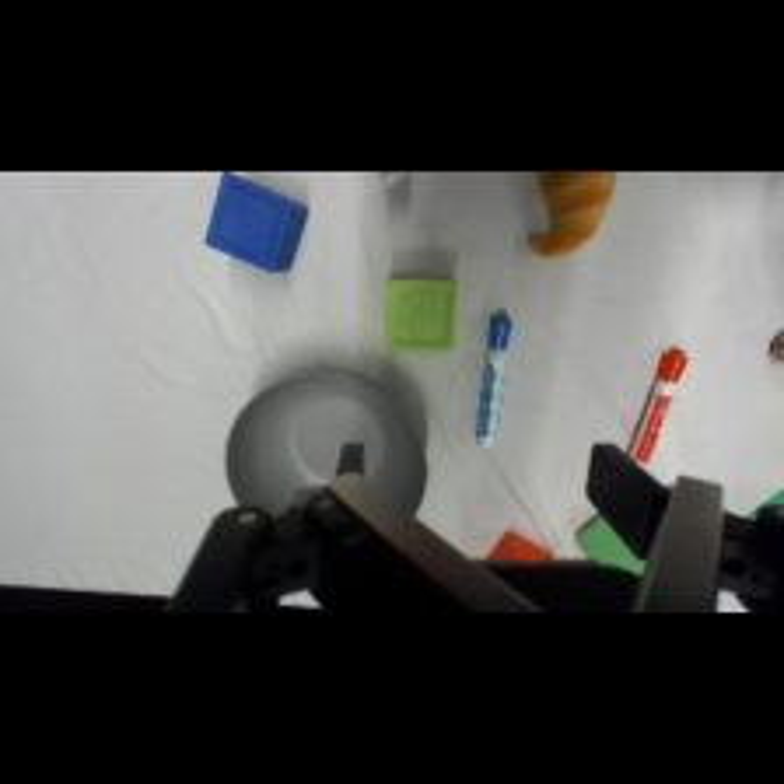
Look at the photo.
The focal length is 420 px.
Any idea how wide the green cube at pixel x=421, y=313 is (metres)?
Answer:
Around 0.055 metres across.
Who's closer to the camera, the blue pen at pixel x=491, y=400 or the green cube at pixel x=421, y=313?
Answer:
Should be the green cube.
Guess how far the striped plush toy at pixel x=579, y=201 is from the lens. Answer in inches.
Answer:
Roughly 12.6 inches.
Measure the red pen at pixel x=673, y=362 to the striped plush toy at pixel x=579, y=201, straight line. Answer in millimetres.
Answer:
Looks like 162 millimetres.
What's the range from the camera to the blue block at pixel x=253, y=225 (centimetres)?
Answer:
I'd estimate 32.1 centimetres.
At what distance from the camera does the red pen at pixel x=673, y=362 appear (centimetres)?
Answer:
Close to 36.5 centimetres.
